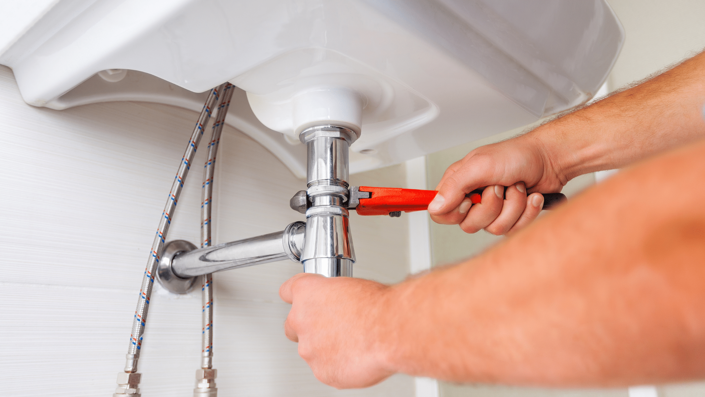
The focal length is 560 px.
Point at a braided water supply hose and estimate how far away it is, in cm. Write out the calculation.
Position in the image: (206, 241)
Edges: (204, 395), (229, 84)
Apparent size = sqrt((229 - 204)^2 + (395 - 84)^2) = 312 px
Physical size ≈ 34.5 cm
Distance = focal length * physical size / apparent size = 560 * 34.5 / 312 = 61.9 cm
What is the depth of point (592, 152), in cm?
58.7
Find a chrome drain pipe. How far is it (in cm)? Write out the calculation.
Position in the image: (327, 201)
Edges: (327, 125), (328, 276)
Apparent size = sqrt((328 - 327)^2 + (276 - 125)^2) = 151 px
Physical size ≈ 13.3 cm
Distance = focal length * physical size / apparent size = 560 * 13.3 / 151 = 49.3 cm
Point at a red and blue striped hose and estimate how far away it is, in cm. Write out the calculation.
Position in the image: (165, 229)
Edges: (125, 371), (213, 89)
Apparent size = sqrt((213 - 125)^2 + (371 - 89)^2) = 295 px
Physical size ≈ 29.7 cm
Distance = focal length * physical size / apparent size = 560 * 29.7 / 295 = 56.4 cm
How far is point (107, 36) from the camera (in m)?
0.45
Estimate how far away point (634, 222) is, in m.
0.25
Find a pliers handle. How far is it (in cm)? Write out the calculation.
Position in the image: (413, 198)
Edges: (350, 200), (565, 198)
Apparent size = sqrt((565 - 350)^2 + (200 - 198)^2) = 215 px
Physical size ≈ 19.8 cm
Distance = focal length * physical size / apparent size = 560 * 19.8 / 215 = 51.6 cm
